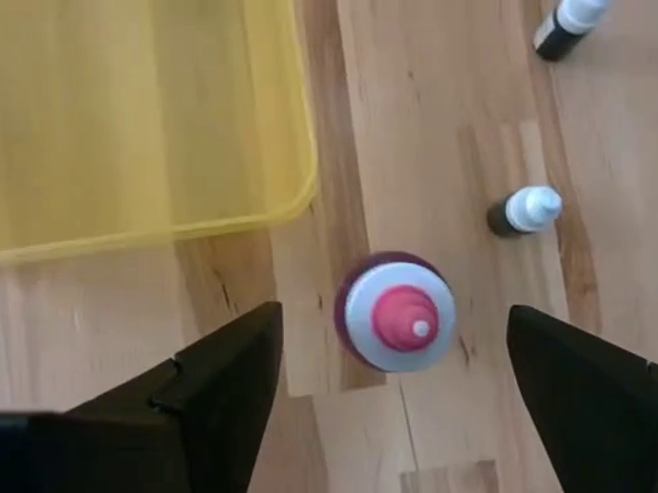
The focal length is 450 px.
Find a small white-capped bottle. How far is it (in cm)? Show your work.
Position in the image: (524, 212)
Endpoints: (515, 193), (535, 232)
Size in pixels = √((535 − 515)² + (232 − 193)²) = 44 px
True size ≈ 1.7 cm
Depth = focal length × true size ÷ size in pixels = 450 × 1.7 ÷ 44 = 17.4 cm
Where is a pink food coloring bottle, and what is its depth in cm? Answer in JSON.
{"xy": [394, 314], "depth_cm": 10.2}
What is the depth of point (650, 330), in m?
0.204
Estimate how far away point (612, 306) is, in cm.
20.5
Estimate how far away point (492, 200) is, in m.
0.207
